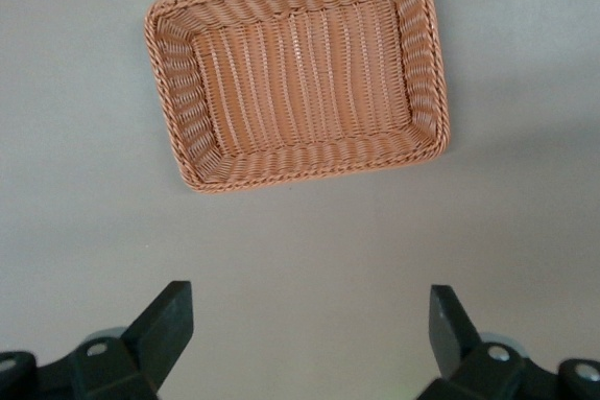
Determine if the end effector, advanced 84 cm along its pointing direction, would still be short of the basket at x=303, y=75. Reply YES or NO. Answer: NO
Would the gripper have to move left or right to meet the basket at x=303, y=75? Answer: Left
